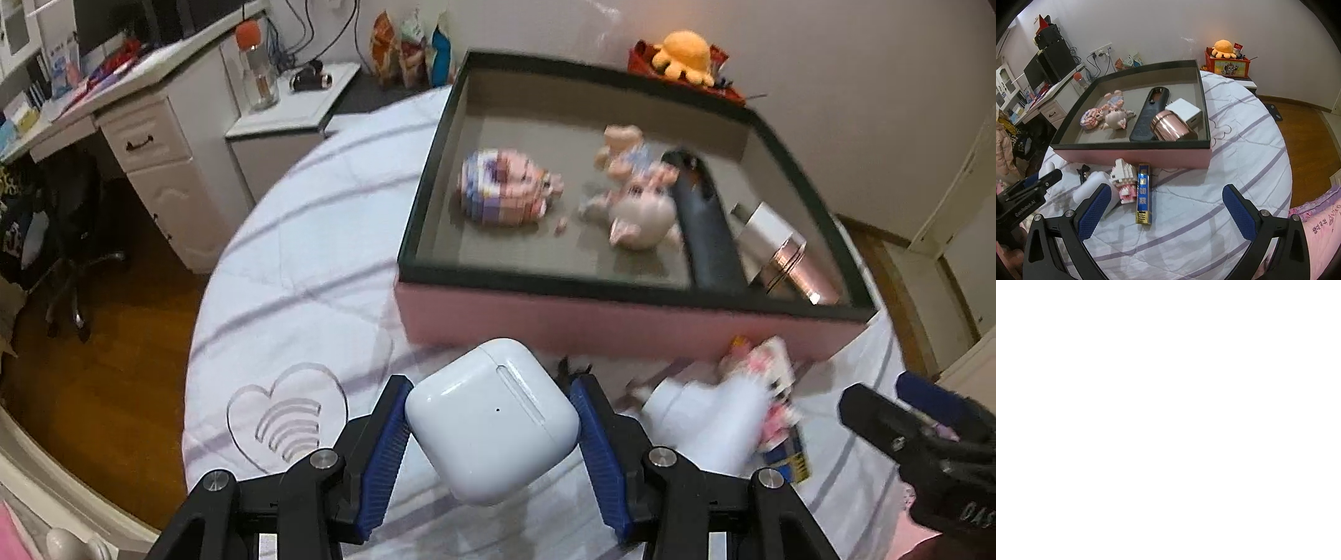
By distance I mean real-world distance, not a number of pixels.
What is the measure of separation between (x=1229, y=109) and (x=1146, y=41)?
1.042 meters

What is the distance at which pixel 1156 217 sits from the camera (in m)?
0.146

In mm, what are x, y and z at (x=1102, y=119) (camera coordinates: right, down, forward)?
(-142, -64, 270)

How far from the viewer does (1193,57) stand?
2.836ft

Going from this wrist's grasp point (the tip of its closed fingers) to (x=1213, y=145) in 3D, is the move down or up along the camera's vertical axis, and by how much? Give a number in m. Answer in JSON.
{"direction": "up", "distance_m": 0.039}

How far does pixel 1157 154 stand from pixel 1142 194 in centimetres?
5.2

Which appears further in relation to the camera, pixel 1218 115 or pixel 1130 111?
pixel 1130 111

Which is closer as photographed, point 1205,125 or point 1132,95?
point 1205,125

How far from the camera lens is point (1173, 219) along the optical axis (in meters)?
0.142

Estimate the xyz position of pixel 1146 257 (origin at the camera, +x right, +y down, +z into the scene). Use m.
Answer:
(-0.023, 0.132, 0.116)

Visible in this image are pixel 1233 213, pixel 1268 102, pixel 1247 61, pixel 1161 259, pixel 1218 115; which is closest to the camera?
pixel 1233 213

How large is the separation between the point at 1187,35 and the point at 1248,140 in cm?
105.3

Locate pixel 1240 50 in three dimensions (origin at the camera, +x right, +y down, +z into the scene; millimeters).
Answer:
(620, -810, 752)

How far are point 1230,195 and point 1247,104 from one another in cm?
21.0

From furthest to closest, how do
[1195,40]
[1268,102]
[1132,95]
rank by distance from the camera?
[1268,102] > [1195,40] > [1132,95]

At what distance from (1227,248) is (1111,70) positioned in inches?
55.43

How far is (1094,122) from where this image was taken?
25.1cm

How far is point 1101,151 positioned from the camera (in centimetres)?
16.5

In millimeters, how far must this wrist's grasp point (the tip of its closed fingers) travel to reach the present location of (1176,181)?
42

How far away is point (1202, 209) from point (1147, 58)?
3.933 feet

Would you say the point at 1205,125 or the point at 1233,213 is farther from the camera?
the point at 1205,125

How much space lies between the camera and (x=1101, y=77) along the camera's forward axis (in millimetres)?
303

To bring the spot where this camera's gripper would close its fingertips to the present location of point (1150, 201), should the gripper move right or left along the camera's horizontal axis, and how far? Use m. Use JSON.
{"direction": "left", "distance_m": 0.020}

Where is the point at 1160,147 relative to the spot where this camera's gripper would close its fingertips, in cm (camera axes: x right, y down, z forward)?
(-0.7, -3.7, 1.3)

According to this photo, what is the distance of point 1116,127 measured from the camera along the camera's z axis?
220 mm

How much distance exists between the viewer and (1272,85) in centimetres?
98.7

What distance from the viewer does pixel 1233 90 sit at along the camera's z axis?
24.9cm
